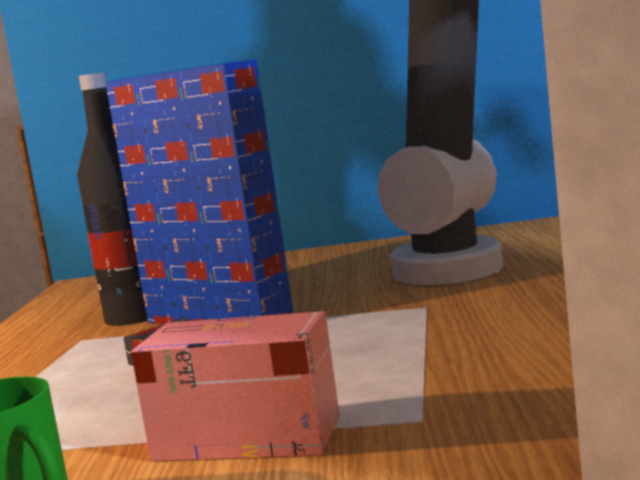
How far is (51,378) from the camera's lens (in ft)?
2.982

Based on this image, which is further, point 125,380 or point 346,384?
point 125,380

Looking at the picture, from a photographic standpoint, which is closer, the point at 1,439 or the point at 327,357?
the point at 1,439

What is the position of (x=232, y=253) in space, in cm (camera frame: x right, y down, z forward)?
(-9.5, 1.5, 96.9)

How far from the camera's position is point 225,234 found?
969 millimetres

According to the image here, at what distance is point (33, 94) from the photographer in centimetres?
138.0

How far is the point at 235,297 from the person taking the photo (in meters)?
0.982

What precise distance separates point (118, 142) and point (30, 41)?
0.435m

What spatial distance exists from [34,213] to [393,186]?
4.869 ft

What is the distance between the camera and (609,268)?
49.4cm

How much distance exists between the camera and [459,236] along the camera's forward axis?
42.31 inches

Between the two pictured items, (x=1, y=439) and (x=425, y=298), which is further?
(x=425, y=298)

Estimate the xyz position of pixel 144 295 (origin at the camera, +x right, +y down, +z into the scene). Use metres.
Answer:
(-0.210, 0.066, 1.070)

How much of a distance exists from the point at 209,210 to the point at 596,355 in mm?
549

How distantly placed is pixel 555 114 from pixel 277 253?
52.9cm

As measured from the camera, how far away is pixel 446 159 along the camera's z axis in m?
1.038

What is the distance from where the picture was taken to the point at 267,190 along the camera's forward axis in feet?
3.189
